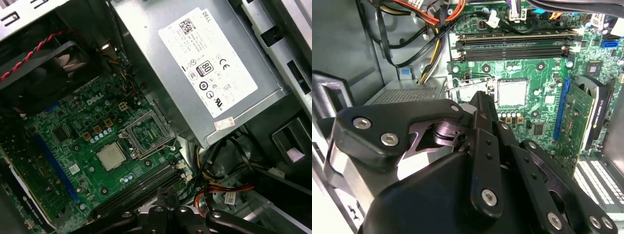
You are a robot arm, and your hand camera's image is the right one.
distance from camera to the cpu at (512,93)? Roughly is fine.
Approx. 11 inches
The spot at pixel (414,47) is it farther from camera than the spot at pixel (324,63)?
Yes
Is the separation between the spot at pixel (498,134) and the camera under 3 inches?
No
